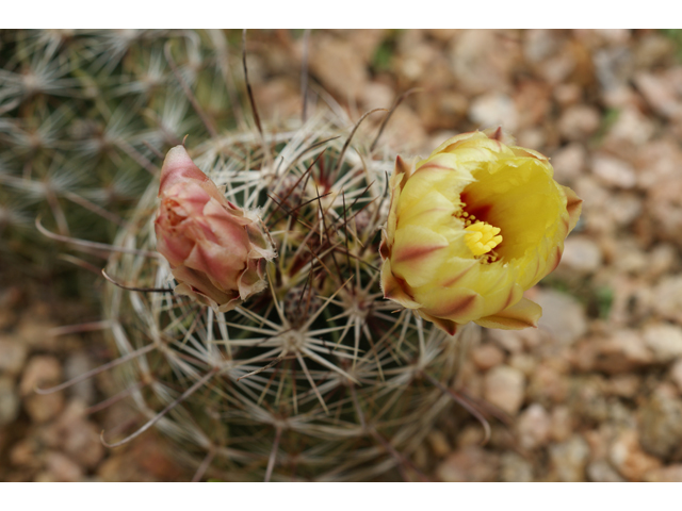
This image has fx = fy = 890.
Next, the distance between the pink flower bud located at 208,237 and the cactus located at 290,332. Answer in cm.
4.5 centimeters or so.
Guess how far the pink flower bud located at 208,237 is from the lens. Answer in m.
Around 0.170 meters.
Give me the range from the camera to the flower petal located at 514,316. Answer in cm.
Roughly 17.9 centimeters from the viewpoint.
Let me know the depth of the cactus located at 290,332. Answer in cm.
Depth: 20.8 centimeters.
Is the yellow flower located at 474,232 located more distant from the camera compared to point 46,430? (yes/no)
no
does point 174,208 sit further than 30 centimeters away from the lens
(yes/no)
no
